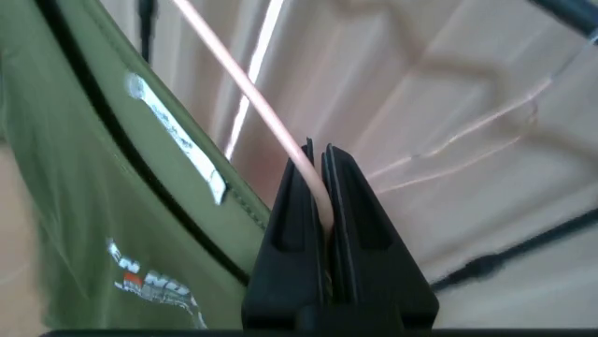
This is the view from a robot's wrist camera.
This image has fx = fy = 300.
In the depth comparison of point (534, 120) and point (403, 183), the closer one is point (534, 120).
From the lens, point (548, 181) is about 564 millimetres away.
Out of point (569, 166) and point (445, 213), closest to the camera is point (569, 166).
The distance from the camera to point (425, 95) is 565 millimetres.
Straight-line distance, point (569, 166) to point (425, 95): 277 millimetres.
